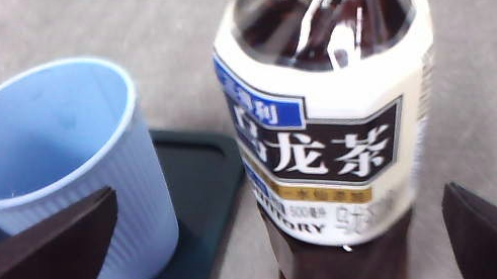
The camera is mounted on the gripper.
Operator: Looking down from my wrist, is the dark bottle @ 323,144 off to my left? Write 1 for yes and 0 for no.
Robot: 0
Operator: What up/down adjustment of the end effector, in its own frame, centers it on the dark bottle @ 323,144 in centimetres?
Robot: 1.7 centimetres up
